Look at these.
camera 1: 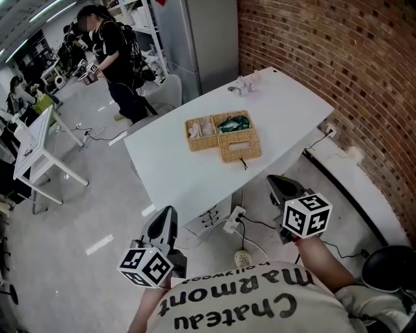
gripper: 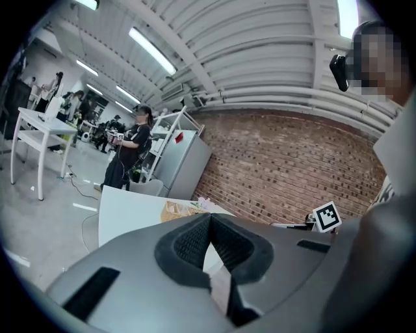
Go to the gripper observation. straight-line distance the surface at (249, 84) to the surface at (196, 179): 6.8 ft.
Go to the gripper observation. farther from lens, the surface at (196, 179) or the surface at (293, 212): The surface at (196, 179).
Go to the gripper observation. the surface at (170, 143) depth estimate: 5.0 ft.
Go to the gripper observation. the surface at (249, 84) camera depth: 5.0 ft.
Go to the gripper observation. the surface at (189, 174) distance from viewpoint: 4.7 ft.
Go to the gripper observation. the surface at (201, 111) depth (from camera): 8.2 ft.
